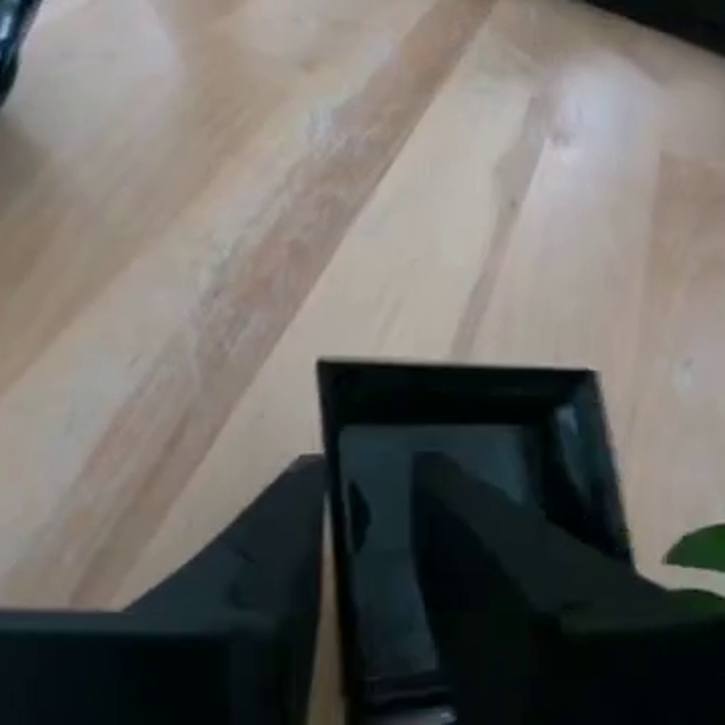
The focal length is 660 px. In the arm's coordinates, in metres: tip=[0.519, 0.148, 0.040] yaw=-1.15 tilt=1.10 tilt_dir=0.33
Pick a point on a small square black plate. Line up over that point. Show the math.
Small square black plate: at (470, 419)
Where the gripper would land: (353, 496)
Offset right in the image ≈ 0.023 m
Offset up in the image ≈ 0.016 m
Image right, in the arm's axes = (cos(yaw), sin(yaw)) = (cos(-1.15), sin(-1.15)) = (0.408, -0.913)
Image up, in the arm's axes = (-sin(yaw), cos(yaw)) = (0.913, 0.408)
Move = offset right * image right + offset up * image up = 0.023 * (0.408, -0.913) + 0.016 * (0.913, 0.408) = (0.024, -0.014) m
Goal = tip + move = (0.519, 0.148) + (0.024, -0.014) = (0.543, 0.134) m
Length of the move = sqrt(0.024^2 + (-0.014)^2) = 0.028 m
Lined up to begin with (within 0.02 m)? 0.028 >= 0.02, so no
